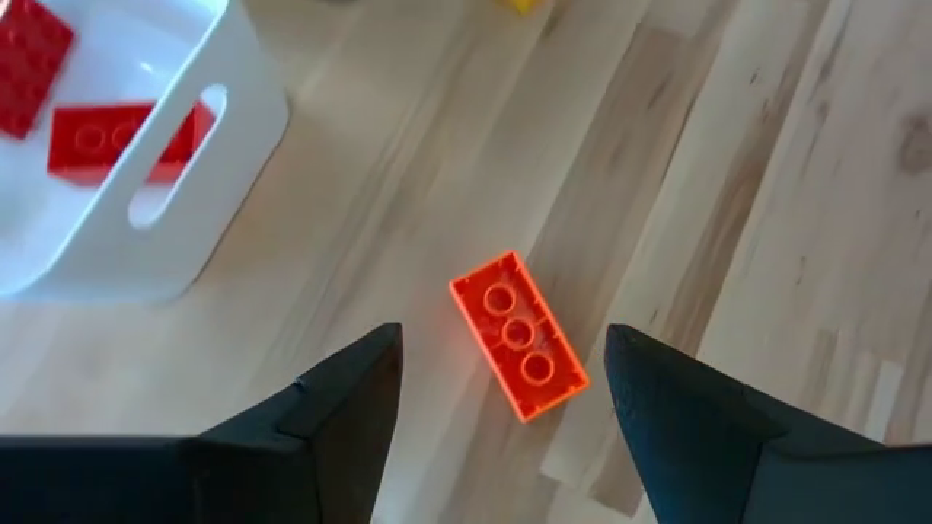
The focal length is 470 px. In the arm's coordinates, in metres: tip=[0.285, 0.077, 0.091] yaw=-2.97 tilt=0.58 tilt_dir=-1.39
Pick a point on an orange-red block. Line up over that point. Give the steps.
Orange-red block: pixel (519, 335)
Spot straight below the gripper: (497, 361)
Gap right in the image ≈ 0.009 m
Gap up in the image ≈ 0.010 m
Image right, in the arm's axes = (cos(yaw), sin(yaw)) = (cos(-2.97), sin(-2.97)) = (-0.985, -0.171)
Image up, in the arm's axes = (-sin(yaw), cos(yaw)) = (0.171, -0.985)
Move = gap right * image right + gap up * image up = 0.009 * (-0.985, -0.171) + 0.010 * (0.171, -0.985) = (-0.007, -0.011) m
New position = tip + move = (0.285, 0.077) + (-0.007, -0.011) = (0.278, 0.066) m
Distance to move = sqrt((-0.007)^2 + (-0.011)^2) = 0.013 m
Lined up already (within 0.02 m)? 0.013 < 0.02, so yes
